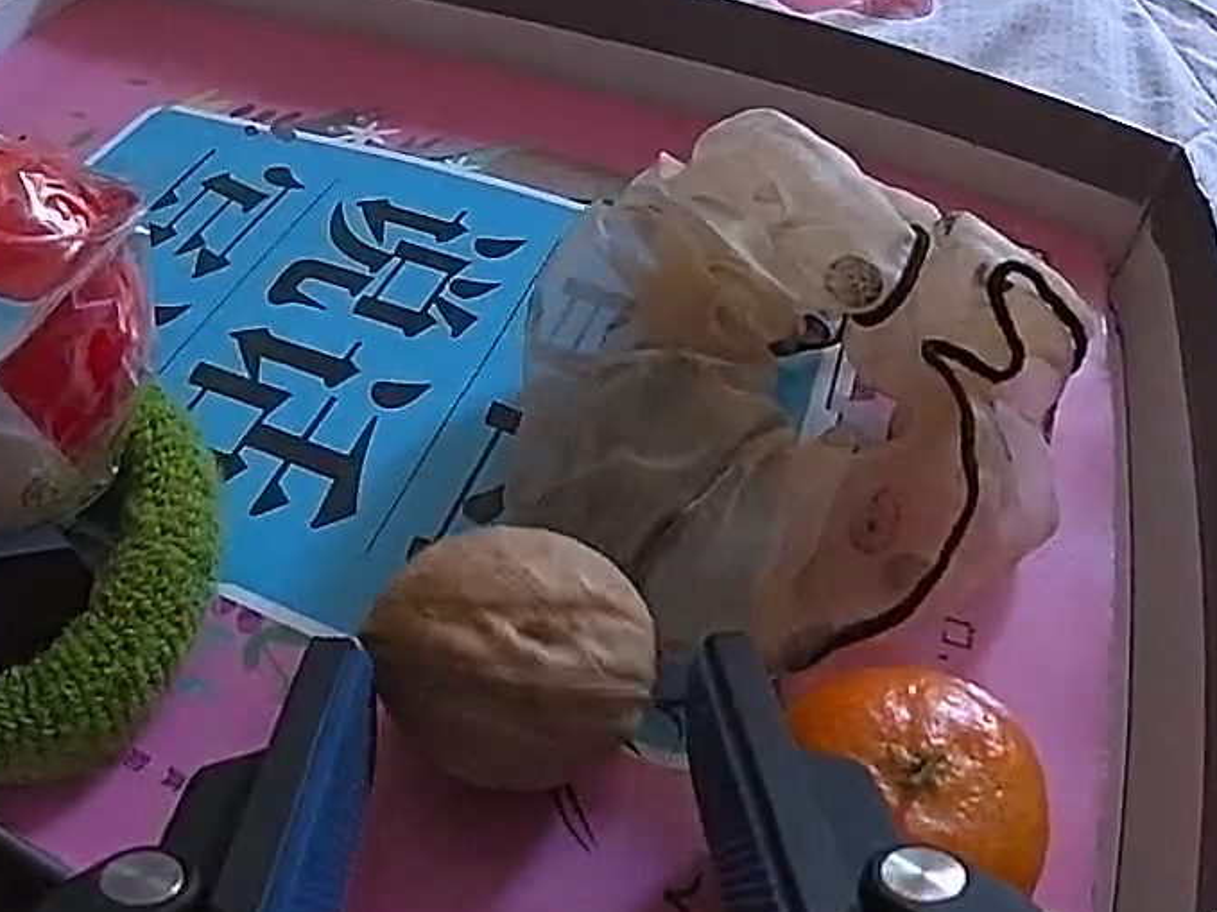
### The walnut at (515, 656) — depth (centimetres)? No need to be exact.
The walnut at (515, 656) sits about 12 cm away.

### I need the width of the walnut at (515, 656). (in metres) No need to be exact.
That'd be about 0.03 m.

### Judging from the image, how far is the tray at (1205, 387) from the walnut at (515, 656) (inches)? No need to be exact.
Close to 6 in.

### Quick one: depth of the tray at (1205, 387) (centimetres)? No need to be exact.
About 18 cm from the camera.

